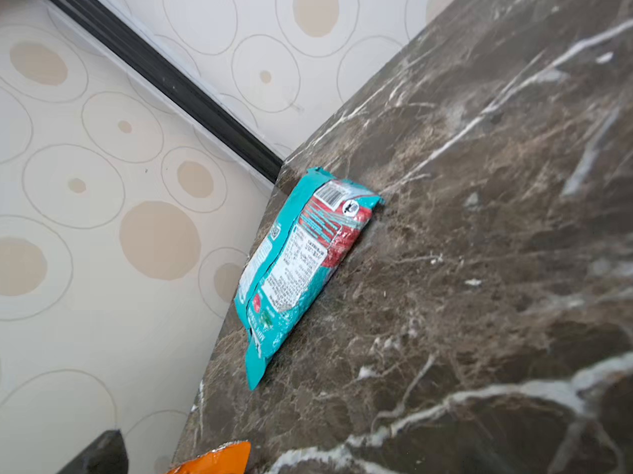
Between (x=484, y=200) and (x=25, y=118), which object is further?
(x=25, y=118)

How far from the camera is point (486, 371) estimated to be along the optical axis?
0.441 ft

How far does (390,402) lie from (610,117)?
0.152 meters

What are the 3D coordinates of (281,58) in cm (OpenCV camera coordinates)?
(-5.1, -23.1, 48.2)

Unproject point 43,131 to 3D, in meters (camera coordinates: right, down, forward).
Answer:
(-0.326, -0.118, 0.387)

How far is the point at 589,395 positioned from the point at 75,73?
583 mm

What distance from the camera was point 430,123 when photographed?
0.878 ft

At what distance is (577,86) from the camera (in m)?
0.180

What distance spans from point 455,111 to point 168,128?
1.375ft

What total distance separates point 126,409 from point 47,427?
0.230ft

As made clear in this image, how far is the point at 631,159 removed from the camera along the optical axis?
14.0cm

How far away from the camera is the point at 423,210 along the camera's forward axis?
0.713 feet

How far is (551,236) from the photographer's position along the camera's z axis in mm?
147

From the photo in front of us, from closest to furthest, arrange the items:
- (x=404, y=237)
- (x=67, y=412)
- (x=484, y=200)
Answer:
(x=484, y=200)
(x=404, y=237)
(x=67, y=412)

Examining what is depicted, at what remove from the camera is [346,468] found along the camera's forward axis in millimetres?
156

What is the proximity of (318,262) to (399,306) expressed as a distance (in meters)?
0.072

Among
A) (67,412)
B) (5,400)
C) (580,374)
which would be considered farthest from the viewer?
(67,412)

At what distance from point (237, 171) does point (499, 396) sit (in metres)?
0.508

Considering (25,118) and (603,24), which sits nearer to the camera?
(603,24)

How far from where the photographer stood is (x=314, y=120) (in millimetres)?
535

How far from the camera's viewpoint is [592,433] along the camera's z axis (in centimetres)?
10.2

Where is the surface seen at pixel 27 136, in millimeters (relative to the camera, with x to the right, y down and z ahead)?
(-335, -109, 374)

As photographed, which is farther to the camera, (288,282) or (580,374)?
(288,282)
